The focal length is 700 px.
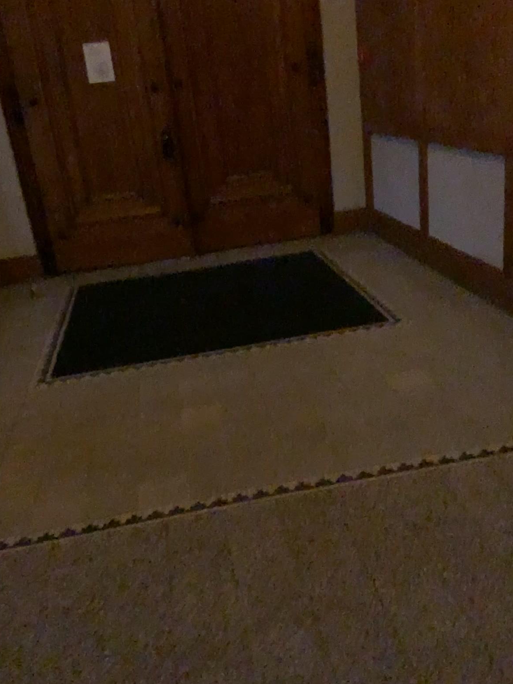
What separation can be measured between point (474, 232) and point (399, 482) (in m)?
2.29

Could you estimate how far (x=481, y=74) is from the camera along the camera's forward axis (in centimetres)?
390

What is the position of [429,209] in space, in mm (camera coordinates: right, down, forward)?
(1206, -926, 4937)

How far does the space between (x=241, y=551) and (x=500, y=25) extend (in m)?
2.93

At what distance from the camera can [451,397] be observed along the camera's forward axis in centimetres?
313

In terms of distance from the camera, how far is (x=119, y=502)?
2658 millimetres

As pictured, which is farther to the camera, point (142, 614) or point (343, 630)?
point (142, 614)

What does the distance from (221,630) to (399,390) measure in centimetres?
160

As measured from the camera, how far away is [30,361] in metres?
4.22

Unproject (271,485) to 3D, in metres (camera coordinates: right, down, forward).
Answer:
(0.05, 0.54, 2.64)

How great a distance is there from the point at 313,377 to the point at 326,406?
0.35m

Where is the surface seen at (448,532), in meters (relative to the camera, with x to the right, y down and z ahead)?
(0.62, 0.61, 2.26)

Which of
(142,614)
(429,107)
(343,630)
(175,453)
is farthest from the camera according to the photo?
(429,107)

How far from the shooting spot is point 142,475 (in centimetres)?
282

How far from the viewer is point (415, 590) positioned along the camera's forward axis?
6.66 feet

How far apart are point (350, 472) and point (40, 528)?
1160mm

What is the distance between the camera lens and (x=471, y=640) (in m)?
1.84

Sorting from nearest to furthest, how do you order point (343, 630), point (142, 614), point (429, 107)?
point (343, 630)
point (142, 614)
point (429, 107)

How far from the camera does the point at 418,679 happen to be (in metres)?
1.74

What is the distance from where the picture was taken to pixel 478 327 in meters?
3.88

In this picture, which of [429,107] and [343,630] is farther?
[429,107]

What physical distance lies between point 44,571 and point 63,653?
0.41 metres
